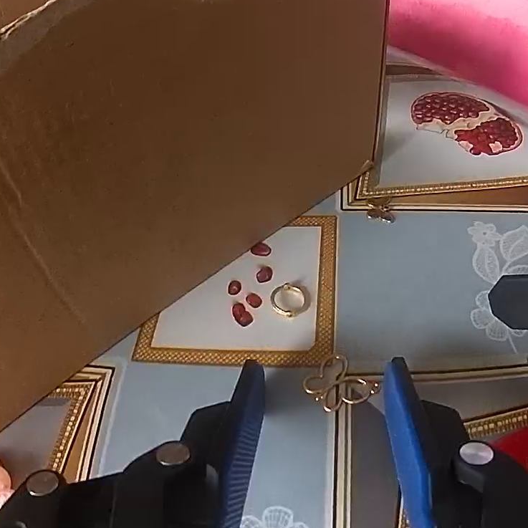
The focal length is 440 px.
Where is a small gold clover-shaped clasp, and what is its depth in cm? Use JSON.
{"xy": [337, 387], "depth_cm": 13.1}
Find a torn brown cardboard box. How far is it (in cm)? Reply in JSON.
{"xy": [36, 168], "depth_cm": 8.5}
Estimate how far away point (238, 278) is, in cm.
15.9
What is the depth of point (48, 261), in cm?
10.1
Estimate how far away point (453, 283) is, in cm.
15.6
